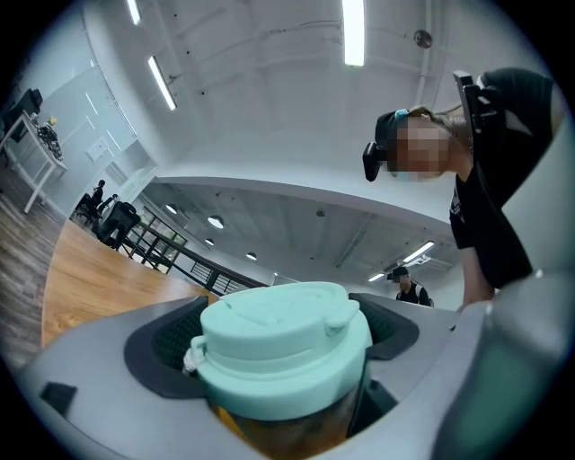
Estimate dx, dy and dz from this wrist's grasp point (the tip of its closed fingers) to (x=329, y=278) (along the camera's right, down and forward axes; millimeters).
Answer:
(1979, 2090, 5558)

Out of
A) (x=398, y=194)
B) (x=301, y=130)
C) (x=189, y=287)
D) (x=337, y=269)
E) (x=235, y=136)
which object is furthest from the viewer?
(x=337, y=269)

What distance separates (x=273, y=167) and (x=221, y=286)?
658.7cm

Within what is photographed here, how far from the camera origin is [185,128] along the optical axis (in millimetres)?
2657

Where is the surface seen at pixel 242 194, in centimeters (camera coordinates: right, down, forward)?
(-144.5, -121.1, 444.3)

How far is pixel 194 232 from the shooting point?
5.918m

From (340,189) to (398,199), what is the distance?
0.727 m

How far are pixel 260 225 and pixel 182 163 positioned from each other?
371.5 centimetres

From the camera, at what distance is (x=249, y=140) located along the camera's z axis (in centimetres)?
261.0

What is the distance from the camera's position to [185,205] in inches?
198.33

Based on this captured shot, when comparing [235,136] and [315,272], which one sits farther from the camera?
[315,272]

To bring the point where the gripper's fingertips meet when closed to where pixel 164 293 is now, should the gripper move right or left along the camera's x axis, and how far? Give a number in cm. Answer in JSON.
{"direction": "left", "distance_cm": 47.6}

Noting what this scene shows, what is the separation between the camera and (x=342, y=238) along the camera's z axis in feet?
14.773

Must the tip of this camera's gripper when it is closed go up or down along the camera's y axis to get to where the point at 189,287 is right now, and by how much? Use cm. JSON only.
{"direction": "down", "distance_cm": 32.3}

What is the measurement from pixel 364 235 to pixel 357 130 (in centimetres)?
299.0

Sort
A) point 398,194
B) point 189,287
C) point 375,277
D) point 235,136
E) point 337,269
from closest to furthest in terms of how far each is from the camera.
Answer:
point 189,287 → point 398,194 → point 235,136 → point 375,277 → point 337,269

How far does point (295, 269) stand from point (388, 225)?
426.1 centimetres

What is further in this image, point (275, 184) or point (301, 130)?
point (301, 130)

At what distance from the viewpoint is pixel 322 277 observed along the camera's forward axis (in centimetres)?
573.9

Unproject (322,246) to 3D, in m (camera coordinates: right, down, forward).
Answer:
(1.566, 0.683, 5.374)

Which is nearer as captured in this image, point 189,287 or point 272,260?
point 189,287

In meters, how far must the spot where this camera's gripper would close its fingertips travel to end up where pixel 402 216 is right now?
1.840

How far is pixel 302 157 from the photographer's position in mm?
1963

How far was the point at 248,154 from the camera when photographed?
2.259 meters

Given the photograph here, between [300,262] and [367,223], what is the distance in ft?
12.038

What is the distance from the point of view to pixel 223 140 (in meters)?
2.895

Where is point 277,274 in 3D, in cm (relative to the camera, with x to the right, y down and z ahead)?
(-33.8, 207.1, 610.0)
